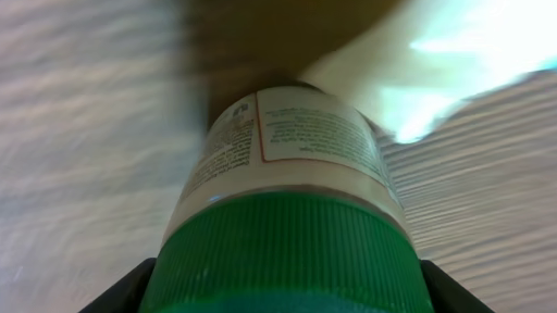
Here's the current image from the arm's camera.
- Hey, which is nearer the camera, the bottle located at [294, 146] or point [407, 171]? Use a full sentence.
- Depth-wise, of the bottle located at [294, 146] and point [407, 171], the nearer is the bottle located at [294, 146].
